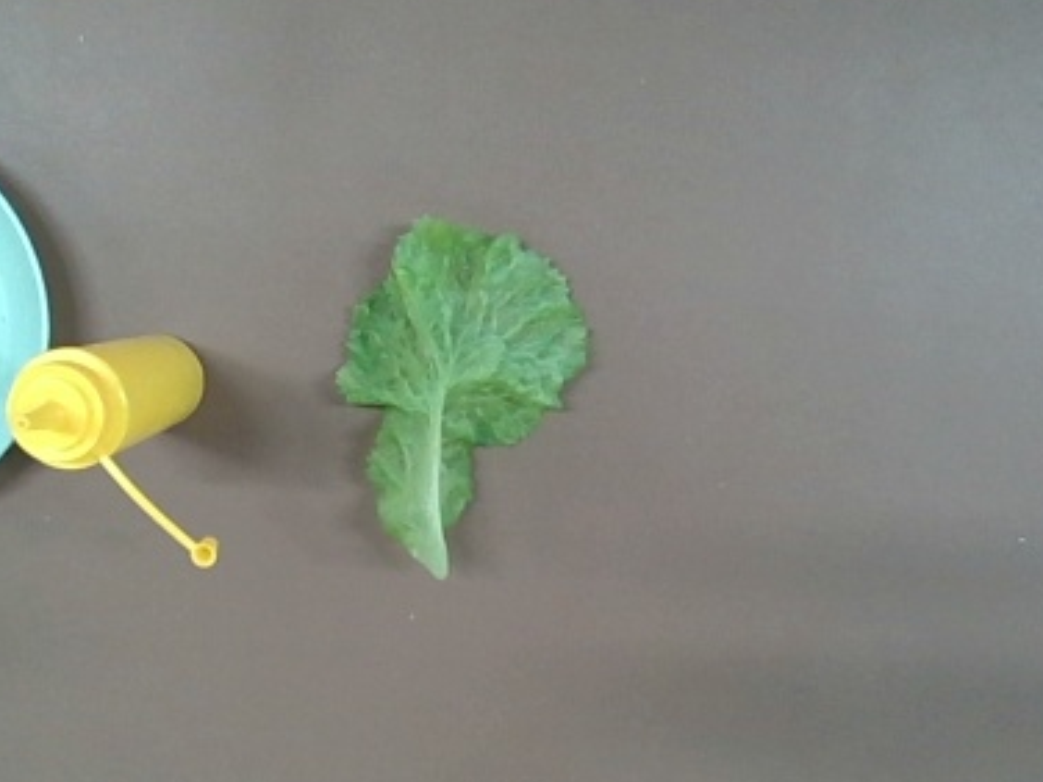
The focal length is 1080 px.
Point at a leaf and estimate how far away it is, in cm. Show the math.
Location: (464, 348)
Opposite edges: (372, 482), (528, 250)
Apparent size = √((528 - 372)² + (482 - 250)²) = 280 px
Real size ≈ 13.9 cm
Depth = focal length × real size / apparent size = 1080 × 13.9 / 280 = 53.6 cm
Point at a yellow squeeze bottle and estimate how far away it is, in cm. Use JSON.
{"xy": [81, 403], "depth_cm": 40.3}
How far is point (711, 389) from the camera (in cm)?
54.7
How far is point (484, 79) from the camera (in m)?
0.525
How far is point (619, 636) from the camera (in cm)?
56.9
